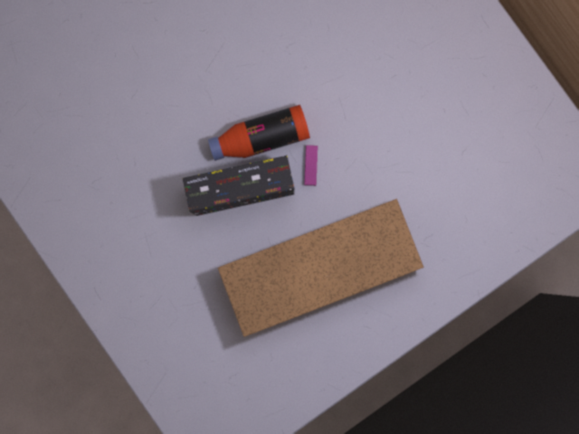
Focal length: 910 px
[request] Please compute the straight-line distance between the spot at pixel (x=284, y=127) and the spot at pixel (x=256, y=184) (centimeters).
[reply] 9.8 cm
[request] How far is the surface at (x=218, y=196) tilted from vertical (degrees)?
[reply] 90°
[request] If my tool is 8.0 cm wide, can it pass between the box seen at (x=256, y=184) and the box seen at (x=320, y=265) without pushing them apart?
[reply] Nope
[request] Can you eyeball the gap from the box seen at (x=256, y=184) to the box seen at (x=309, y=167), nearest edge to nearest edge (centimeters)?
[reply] 1.6 cm
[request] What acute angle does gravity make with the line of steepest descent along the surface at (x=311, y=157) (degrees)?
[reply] 90°
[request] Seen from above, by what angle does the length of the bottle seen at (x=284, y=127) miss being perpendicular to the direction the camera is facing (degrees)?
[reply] 17°
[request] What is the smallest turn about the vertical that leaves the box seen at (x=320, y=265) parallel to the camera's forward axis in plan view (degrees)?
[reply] 68°
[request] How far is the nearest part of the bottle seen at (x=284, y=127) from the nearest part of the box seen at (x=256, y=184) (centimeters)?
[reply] 1.6 cm
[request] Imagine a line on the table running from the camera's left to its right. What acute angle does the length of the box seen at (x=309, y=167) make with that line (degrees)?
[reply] 88°
